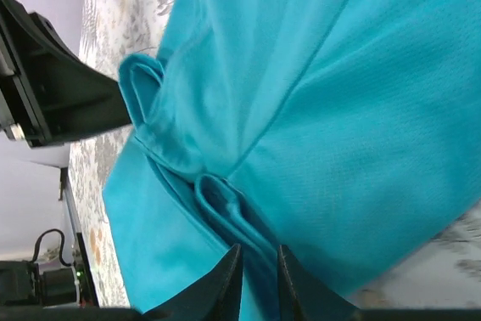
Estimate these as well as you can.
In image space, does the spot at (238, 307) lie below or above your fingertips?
below

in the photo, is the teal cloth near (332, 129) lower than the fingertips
no

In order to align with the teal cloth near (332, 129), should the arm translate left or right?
right

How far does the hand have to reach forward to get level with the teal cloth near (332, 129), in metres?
0.034

